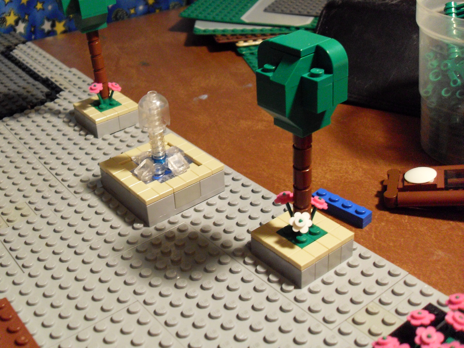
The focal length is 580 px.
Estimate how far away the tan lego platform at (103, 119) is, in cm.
38.9
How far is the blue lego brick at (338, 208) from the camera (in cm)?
30.6
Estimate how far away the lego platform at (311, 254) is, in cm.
26.1
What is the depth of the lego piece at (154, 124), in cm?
29.7
